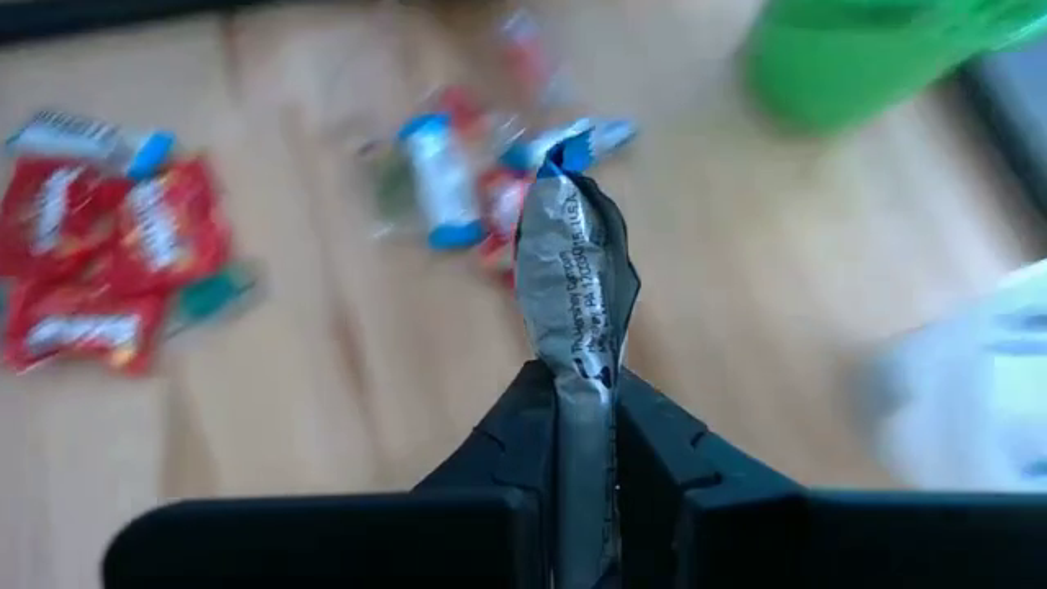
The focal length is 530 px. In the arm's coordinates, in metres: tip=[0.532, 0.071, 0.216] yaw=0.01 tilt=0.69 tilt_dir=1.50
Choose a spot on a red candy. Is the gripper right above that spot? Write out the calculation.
Red candy: at (59, 203)
Where the gripper would land: (584, 384)
Offset right in the image ≈ -0.278 m
Offset up in the image ≈ 0.132 m
Image right, in the arm's axes = (cos(yaw), sin(yaw)) = (cos(0.01), sin(0.01)) = (1.000, 0.010)
Image up, in the arm's axes = (-sin(yaw), cos(yaw)) = (-0.010, 1.000)
Move = offset right × image right + offset up × image up = -0.278 × (1.000, 0.010) + 0.132 × (-0.010, 1.000) = (-0.279, 0.129) m
New position = tip + move = (0.532, 0.071) + (-0.279, 0.129) = (0.253, 0.200) m
Distance to move = √((-0.279)² + 0.129²) = 0.307 m
Lined up (within 0.02 m)? 0.307 ≥ 0.02, so no
